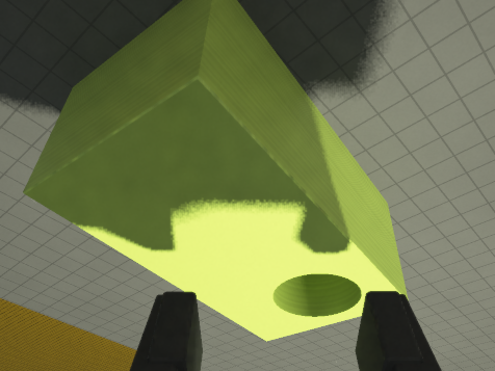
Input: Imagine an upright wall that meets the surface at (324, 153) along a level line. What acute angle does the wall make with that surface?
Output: roughly 0°
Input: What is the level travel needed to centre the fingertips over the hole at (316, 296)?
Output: roughly 4 cm
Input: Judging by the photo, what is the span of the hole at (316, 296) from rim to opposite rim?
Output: roughly 3 cm
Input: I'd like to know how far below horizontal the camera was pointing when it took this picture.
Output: roughly 43°
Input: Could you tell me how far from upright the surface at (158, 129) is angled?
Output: roughly 90°
